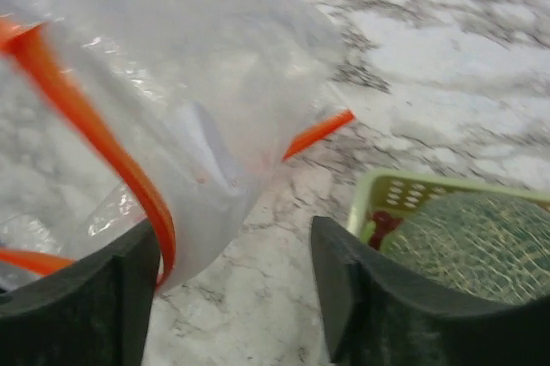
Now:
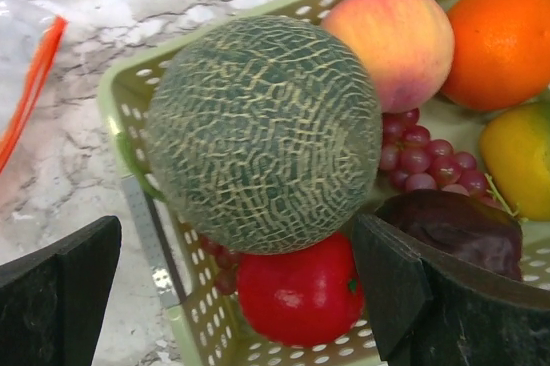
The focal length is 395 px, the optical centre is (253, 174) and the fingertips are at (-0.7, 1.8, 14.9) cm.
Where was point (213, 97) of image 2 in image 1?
[485, 250]
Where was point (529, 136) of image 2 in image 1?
out of view
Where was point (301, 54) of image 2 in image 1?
out of view
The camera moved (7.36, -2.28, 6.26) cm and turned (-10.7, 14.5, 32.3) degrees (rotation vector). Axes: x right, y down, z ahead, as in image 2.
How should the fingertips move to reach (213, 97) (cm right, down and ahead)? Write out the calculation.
Same point in image 1: (485, 250)
Lens distortion: small
With the camera's turn undone = (485, 250) rotated by (10.7, -14.5, -32.3) degrees = (356, 79)
Shift in x = 356 − 213 = 143 px
Pixels from centre = 356 − 253 = 103 px
Depth = (focal length × move right − pixels from centre × move ahead) ÷ shift = (395 × 7.36 − 103 × 6.26) ÷ 143 = (2907.2 − 644.78) ÷ 143 = 2262.42 ÷ 143 = 15.8 cm
Right of the camera = (x − centre x) × depth ÷ focal length = (213 − 253) × 15.8 ÷ 395 = -1.6 cm
Down from the camera = (y − centre y) × depth ÷ focal length = (97 − 174) × 15.8 ÷ 395 = -3.1 cm
From the fingertips = (right, down, depth) − fingertips = (-1.6, -3.1, 15.8) − (-0.7, 1.8, 14.9) = (-0.9, -4.9, 0.9) cm
Would closing now pinch that exact spot? no
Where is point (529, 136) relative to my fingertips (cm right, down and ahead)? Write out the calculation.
Same point in image 1: out of view, so can't triangulate
Estimated depth ≈ 22.6 cm
Right of the camera ≈ 16.0 cm
Down from the camera ≈ -2.2 cm
From the fingertips = (right, down, depth) − fingertips = (16.0, -2.2, 22.6) − (-0.7, 1.8, 14.9) = (16.7, -4.0, 7.7) cm
Would closing now pinch that exact spot? no
